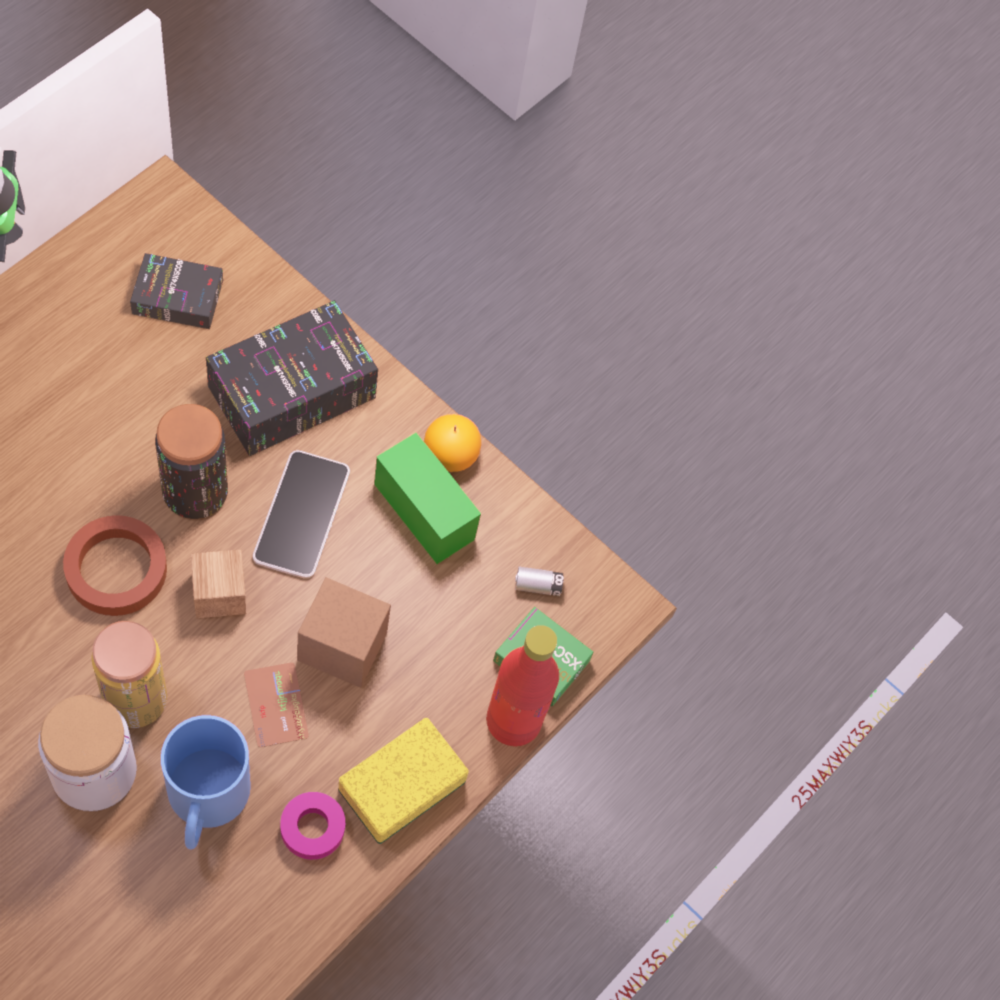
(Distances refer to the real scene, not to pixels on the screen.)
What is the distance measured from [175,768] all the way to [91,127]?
727 mm

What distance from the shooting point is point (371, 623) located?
1851 millimetres

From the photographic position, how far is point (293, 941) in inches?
70.12

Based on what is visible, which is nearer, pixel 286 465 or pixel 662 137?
pixel 286 465

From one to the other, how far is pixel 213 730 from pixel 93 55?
29.26 inches

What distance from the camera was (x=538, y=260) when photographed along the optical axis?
10.269ft

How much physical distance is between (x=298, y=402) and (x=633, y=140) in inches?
58.42

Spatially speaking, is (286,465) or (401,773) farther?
(286,465)

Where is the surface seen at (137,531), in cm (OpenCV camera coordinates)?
(-39.1, 3.4, 193.0)

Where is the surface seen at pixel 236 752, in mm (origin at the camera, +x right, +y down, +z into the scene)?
(-269, 258, 1828)

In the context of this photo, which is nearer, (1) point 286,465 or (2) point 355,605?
(2) point 355,605

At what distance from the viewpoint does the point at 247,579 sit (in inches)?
76.57

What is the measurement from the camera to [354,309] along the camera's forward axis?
304.7 centimetres

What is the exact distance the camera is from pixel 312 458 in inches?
79.06

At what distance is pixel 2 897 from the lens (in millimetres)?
1770

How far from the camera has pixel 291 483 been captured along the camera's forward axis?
1992 mm

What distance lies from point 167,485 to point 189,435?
83 mm
